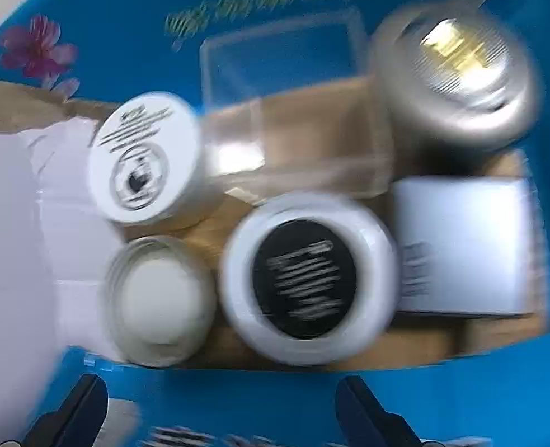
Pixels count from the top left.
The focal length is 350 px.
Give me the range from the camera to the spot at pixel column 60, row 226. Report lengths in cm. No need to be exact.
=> The spot at pixel column 60, row 226 sits 16 cm from the camera.
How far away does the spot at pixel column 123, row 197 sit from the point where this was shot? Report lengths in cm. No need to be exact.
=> The range from the camera to the spot at pixel column 123, row 197 is 15 cm.
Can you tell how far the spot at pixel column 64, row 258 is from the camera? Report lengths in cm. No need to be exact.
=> Measured from the camera, the spot at pixel column 64, row 258 is 16 cm away.
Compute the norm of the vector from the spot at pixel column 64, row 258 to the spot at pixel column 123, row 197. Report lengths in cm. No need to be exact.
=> From the spot at pixel column 64, row 258 to the spot at pixel column 123, row 197 it is 6 cm.
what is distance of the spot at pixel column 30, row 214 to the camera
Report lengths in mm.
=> The spot at pixel column 30, row 214 lies at roughly 152 mm from the camera.
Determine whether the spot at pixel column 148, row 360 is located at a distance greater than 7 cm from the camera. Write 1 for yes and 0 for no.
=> 1
